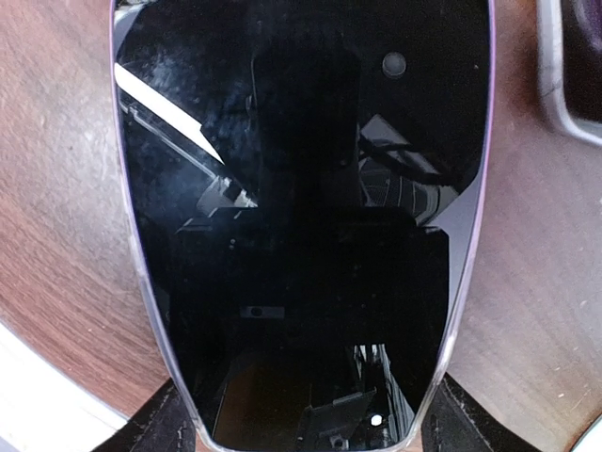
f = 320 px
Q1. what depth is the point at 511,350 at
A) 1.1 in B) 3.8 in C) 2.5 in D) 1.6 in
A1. B) 3.8 in

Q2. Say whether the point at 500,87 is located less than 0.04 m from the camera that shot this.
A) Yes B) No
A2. B) No

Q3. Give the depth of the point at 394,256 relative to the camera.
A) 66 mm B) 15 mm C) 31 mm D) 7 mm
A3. A) 66 mm

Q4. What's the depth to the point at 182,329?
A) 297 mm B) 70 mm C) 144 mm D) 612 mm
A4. B) 70 mm

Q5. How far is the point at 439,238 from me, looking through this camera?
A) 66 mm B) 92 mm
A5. A) 66 mm

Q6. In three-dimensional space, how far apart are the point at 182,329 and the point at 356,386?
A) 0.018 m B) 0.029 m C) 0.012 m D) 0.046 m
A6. D) 0.046 m

